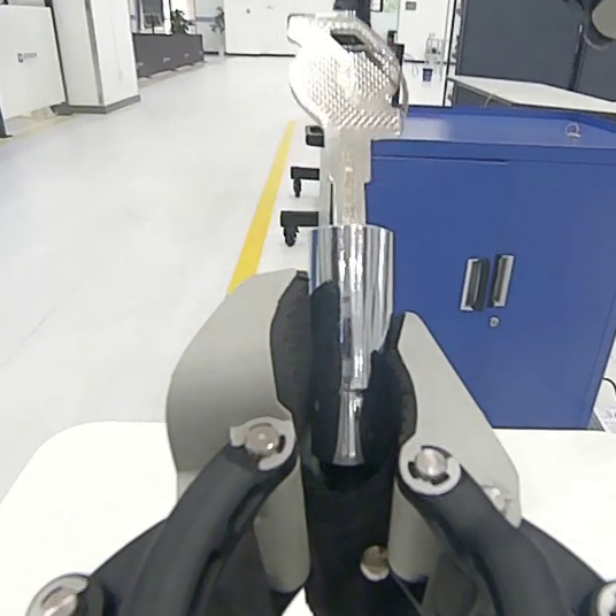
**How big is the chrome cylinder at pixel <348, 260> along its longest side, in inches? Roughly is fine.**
My estimate is 2 inches.

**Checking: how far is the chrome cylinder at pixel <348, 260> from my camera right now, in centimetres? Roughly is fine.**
The camera is 12 centimetres from the chrome cylinder at pixel <348, 260>.

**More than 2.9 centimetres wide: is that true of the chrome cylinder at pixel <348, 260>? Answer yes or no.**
no

